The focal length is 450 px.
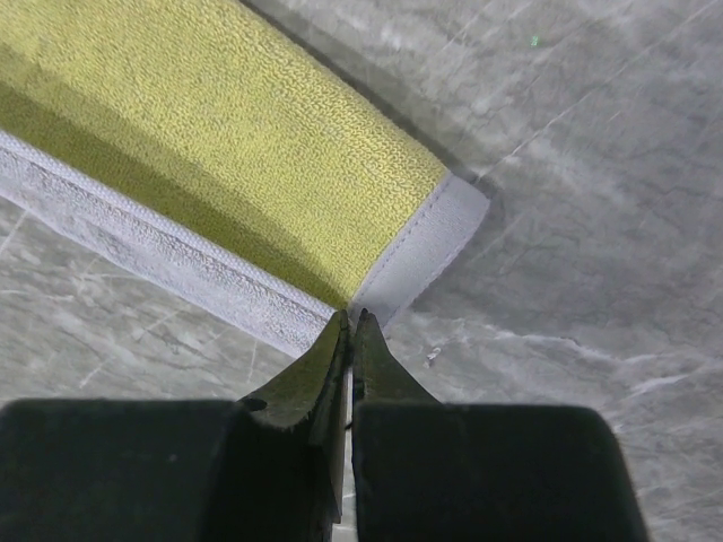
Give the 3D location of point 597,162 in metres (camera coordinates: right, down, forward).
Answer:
(0.073, -0.034, 0.141)

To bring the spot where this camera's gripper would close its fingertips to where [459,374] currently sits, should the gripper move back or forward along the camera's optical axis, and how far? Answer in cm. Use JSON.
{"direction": "forward", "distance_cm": 5.2}

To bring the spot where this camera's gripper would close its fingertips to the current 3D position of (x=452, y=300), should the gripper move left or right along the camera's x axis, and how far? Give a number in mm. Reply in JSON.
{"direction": "right", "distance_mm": 39}

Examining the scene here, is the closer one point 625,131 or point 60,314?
point 625,131

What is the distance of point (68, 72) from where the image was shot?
15.1cm

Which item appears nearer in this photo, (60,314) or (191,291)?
(191,291)

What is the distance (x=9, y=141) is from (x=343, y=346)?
138mm

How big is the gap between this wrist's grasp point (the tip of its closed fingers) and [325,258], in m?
0.029

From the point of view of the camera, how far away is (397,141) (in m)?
0.141

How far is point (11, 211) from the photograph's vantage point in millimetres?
200

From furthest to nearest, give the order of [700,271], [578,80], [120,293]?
1. [120,293]
2. [700,271]
3. [578,80]

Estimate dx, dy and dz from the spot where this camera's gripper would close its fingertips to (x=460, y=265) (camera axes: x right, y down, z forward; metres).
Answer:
(0.040, -0.020, 0.022)

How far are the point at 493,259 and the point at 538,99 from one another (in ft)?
0.190

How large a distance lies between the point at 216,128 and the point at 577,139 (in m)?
0.119

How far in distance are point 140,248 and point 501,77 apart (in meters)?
0.145

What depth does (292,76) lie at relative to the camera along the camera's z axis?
137mm

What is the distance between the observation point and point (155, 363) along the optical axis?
23.8 centimetres

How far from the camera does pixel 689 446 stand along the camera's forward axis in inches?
7.80

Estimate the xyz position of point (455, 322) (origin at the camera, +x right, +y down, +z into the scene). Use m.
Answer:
(0.036, 0.022, 0.186)

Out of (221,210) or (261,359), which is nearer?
(221,210)

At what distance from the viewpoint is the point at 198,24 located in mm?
136

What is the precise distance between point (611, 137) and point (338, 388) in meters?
0.115

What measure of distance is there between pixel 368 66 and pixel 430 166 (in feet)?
0.121

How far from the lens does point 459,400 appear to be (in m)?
0.210

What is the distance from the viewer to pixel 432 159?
143 mm

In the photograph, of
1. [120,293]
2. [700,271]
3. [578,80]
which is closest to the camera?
[578,80]

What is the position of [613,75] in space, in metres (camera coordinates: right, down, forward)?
(0.071, -0.056, 0.128)
